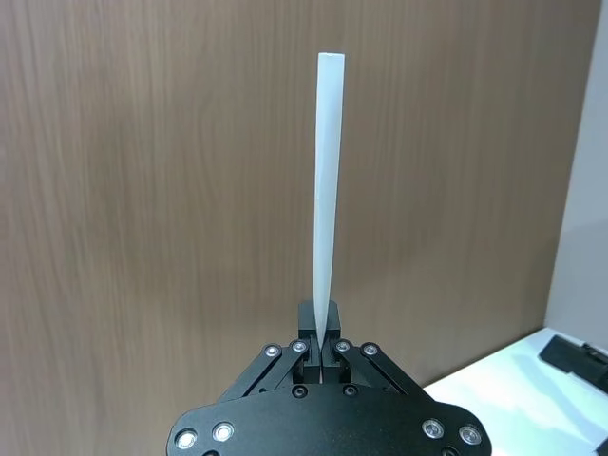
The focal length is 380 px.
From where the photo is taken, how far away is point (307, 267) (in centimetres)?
38.7

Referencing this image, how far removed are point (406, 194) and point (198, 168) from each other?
0.817 ft

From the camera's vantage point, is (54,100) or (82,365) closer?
(54,100)

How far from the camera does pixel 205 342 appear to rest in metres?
0.343

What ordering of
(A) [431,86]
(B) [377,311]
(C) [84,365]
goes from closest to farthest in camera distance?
(C) [84,365] < (A) [431,86] < (B) [377,311]

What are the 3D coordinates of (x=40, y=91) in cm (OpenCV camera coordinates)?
(-16.7, -8.8, 23.5)

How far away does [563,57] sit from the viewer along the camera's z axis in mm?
557

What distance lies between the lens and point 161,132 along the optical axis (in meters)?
0.281

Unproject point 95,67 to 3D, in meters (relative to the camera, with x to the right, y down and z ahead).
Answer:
(-0.139, -0.109, 0.248)

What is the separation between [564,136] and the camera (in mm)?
610

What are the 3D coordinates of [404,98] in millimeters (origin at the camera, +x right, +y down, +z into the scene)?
(110, -144, 407)

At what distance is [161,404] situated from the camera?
332 mm

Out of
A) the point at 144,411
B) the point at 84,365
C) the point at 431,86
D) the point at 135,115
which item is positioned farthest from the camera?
the point at 431,86

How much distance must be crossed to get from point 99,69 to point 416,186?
0.343 meters

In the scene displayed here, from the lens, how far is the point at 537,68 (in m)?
0.528

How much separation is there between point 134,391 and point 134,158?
0.644ft

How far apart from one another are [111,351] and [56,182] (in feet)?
0.453

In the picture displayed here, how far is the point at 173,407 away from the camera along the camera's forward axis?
1.114ft

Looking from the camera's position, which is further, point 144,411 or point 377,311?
point 377,311

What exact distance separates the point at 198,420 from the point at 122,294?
0.708ft

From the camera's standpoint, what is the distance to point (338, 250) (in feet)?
1.331

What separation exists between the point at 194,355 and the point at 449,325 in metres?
0.386

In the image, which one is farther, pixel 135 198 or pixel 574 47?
pixel 574 47
